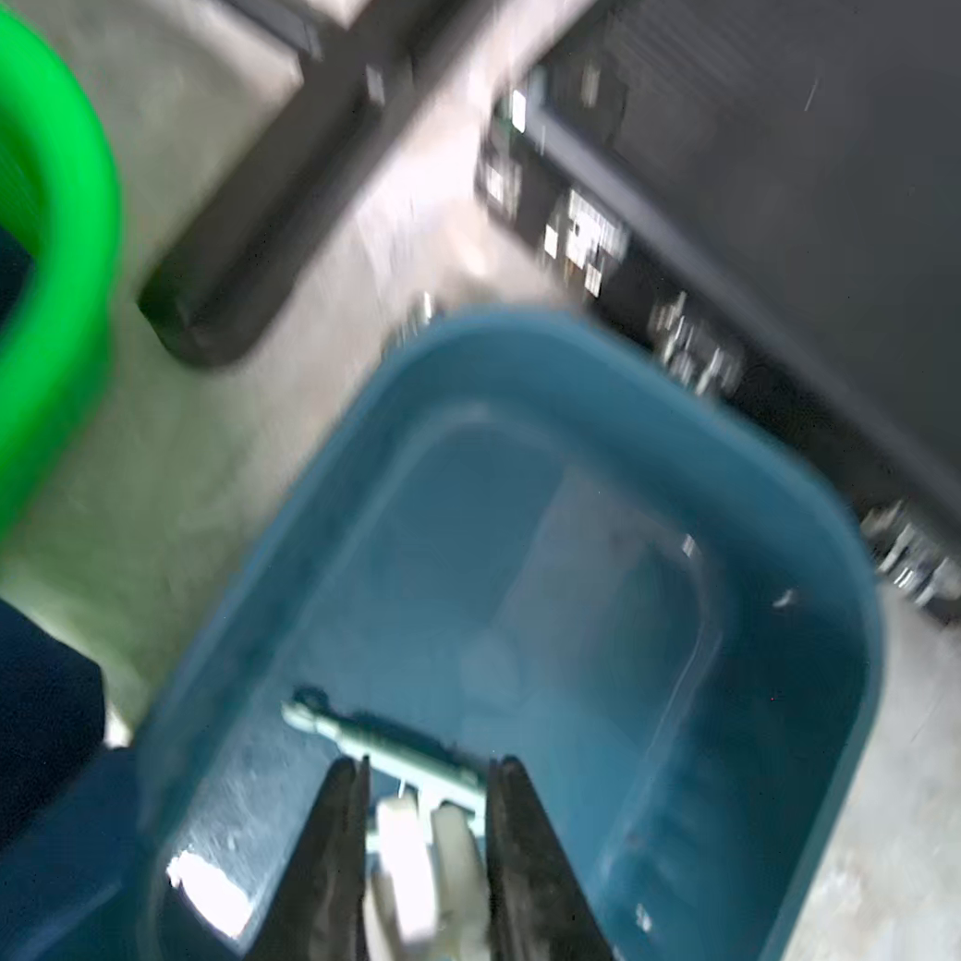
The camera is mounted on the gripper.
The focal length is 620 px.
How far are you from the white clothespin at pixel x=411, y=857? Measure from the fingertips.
0.8 in
